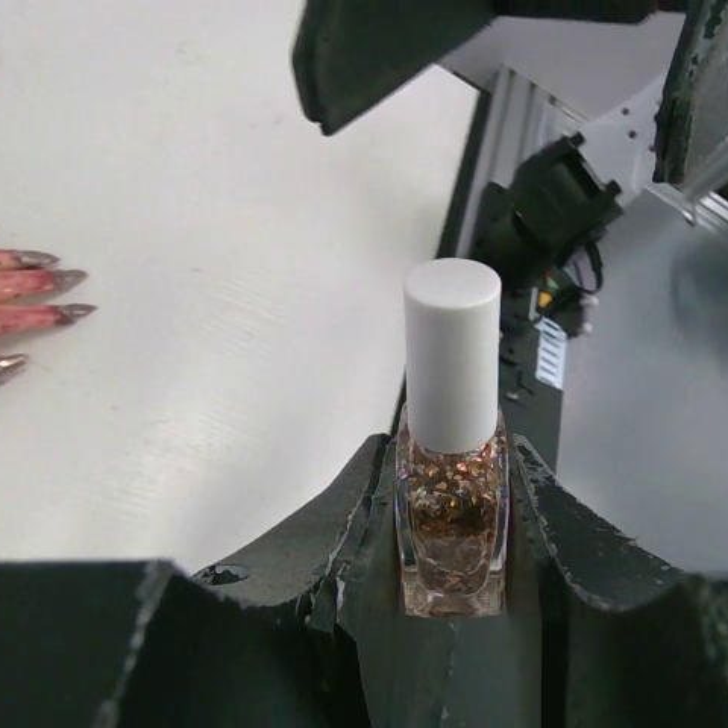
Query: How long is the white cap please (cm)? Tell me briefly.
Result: That's around 3.3 cm.
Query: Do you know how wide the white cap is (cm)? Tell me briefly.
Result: Probably around 1.5 cm.
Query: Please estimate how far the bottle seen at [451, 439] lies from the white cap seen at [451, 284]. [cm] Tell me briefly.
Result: It's about 2.7 cm.
